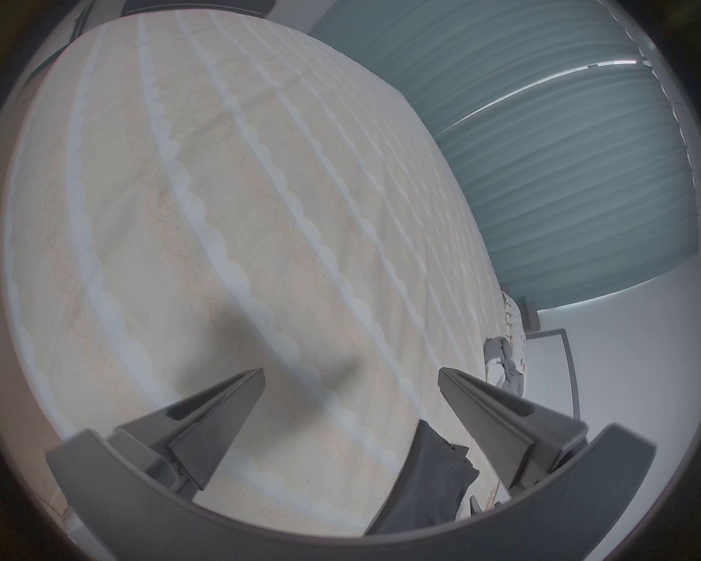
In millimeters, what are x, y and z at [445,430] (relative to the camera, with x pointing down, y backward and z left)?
(246, -242, -158)

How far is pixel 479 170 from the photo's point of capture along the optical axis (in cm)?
107.1

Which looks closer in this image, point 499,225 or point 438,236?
point 438,236

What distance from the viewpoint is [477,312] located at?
1.557 ft

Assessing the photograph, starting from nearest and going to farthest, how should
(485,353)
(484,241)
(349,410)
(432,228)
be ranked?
(349,410) → (432,228) → (485,353) → (484,241)

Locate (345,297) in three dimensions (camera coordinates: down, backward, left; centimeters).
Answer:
(1.5, -16.9, 0.4)

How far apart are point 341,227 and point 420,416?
0.250 metres

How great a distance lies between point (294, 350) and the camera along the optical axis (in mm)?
126

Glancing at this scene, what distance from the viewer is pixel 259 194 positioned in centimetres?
13.4

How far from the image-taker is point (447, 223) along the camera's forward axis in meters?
0.457

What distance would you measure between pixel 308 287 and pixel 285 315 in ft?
0.096

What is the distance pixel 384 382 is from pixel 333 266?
12.7 centimetres

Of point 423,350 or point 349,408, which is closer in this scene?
point 349,408

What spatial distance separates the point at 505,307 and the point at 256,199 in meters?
1.501

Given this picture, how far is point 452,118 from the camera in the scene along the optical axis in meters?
0.968

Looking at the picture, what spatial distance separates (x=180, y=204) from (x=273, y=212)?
68 mm

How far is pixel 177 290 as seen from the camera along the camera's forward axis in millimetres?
85

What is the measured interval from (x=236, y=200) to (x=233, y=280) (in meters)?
0.061

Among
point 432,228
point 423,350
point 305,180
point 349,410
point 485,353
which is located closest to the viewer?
point 349,410

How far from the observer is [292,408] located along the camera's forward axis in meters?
0.113

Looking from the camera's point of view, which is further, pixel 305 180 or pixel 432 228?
pixel 432 228

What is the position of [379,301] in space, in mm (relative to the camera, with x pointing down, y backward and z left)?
(21, -198, -31)

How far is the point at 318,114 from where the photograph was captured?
0.210 meters
